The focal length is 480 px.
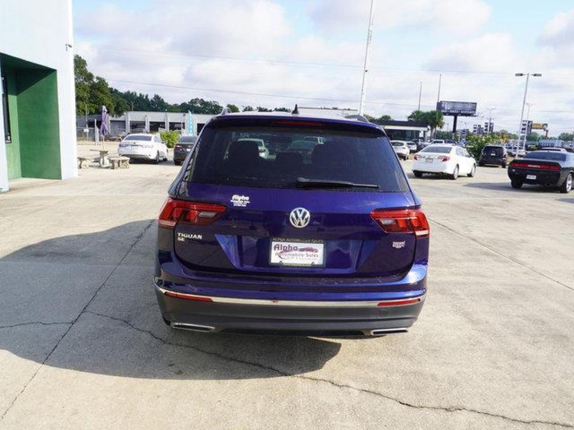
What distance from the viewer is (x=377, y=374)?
3510 mm

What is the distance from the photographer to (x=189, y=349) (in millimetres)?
3785

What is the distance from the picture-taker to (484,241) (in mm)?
8242

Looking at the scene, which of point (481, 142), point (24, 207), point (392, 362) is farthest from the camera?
point (481, 142)

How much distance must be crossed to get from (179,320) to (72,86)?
15.0 meters

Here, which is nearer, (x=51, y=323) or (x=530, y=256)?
(x=51, y=323)

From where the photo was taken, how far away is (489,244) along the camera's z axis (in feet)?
26.2

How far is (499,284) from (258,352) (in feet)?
11.4

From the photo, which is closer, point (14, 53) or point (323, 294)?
point (323, 294)

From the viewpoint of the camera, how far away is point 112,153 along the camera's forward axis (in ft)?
113

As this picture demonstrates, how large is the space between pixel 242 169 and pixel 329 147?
0.65m

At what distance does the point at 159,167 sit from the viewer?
2336 cm

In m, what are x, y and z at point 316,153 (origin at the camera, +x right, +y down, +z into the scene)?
(0.21, -0.44, 3.39)

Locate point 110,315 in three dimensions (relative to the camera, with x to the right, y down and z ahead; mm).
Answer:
(-1626, 928, 4383)

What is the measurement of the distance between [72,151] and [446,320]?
579 inches

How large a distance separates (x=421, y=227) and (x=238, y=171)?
1314 millimetres

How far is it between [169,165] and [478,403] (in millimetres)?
24510

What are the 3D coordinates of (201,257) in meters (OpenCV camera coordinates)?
(-0.55, 0.28, 3.10)

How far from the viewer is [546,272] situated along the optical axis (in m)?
6.43

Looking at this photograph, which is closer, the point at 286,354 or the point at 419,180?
the point at 286,354

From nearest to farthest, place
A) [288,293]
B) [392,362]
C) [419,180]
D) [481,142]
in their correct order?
[288,293] < [392,362] < [419,180] < [481,142]

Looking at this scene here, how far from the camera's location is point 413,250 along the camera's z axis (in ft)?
10.6

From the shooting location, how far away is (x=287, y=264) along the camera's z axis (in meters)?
3.07
